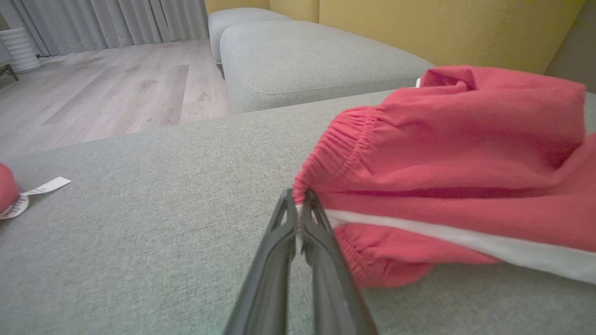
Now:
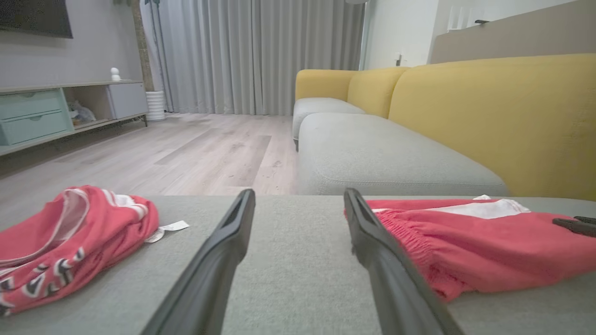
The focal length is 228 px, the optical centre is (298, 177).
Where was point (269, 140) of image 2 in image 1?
[187, 70]
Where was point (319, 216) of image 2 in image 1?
[259, 130]
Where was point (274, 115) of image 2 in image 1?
[187, 40]
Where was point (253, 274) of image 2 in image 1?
[178, 221]
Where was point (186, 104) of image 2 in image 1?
[65, 41]
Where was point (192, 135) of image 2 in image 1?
[84, 79]
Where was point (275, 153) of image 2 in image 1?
[199, 84]
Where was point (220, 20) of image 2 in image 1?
out of view
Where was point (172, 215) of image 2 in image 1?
[45, 173]
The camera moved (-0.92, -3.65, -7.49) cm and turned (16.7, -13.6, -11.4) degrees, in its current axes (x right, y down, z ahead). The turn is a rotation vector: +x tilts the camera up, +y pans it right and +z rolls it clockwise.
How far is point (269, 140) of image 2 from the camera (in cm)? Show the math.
Same point in image 1: (187, 70)
Lens distortion: small
With the camera's turn undone = (187, 70) rotated by (-16.7, 13.6, 11.4) degrees = (268, 136)
Parallax in y = 136 - 140 = -4 px, too small to triangulate
Depth: about 218.0 cm
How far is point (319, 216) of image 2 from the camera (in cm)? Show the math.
Same point in image 1: (259, 130)
Lens distortion: small
With the camera's turn undone = (259, 130) rotated by (-16.7, 13.6, 11.4) degrees = (317, 196)
Parallax in y = 196 - 216 = -20 px
Pixels from centre = 196 - 177 = 19 px
Depth = (focal length * move down - pixels from centre * move ahead) / parallax = (228 * (-3.65) - 19 * (-7.49)) / (-20) = (-832.2 - (-142.31)) / (-20) = -689.89 / (-20) = 34.5 cm
